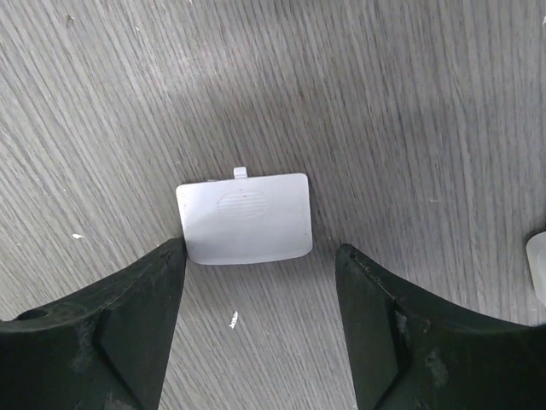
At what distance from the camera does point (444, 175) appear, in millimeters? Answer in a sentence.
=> The z-distance from the camera to point (444, 175) is 139 millimeters.
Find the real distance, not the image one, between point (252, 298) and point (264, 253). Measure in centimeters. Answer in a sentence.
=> The estimated distance from point (264, 253) to point (252, 298) is 2.6 centimeters.
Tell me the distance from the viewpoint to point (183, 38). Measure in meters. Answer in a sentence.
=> Point (183, 38) appears at a camera distance of 0.119 meters.
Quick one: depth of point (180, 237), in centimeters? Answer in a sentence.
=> Point (180, 237) appears at a camera distance of 15.0 centimeters.
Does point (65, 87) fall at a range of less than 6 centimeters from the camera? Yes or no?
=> No
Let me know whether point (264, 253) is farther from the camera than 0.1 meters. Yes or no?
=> Yes
